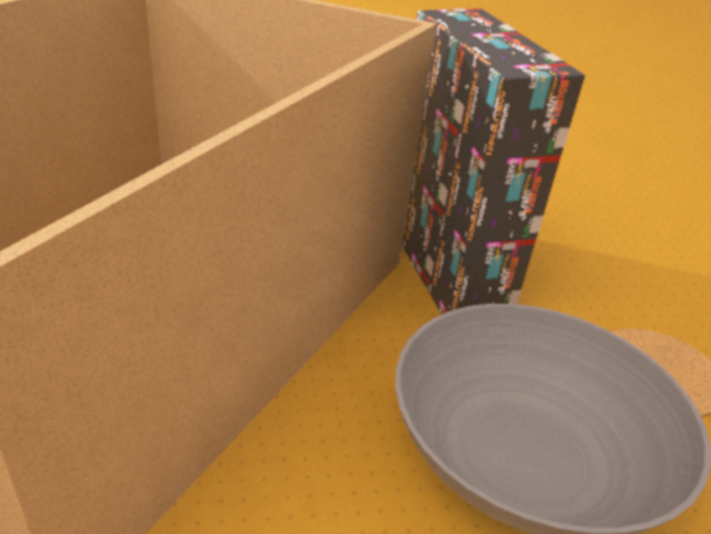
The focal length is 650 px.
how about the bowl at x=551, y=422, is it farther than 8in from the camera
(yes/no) Yes
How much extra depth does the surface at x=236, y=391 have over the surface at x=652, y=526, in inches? 2.4in
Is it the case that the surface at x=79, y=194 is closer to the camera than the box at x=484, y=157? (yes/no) No
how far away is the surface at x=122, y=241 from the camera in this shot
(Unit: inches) 10.6in
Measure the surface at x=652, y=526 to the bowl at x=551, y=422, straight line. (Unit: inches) 4.9in
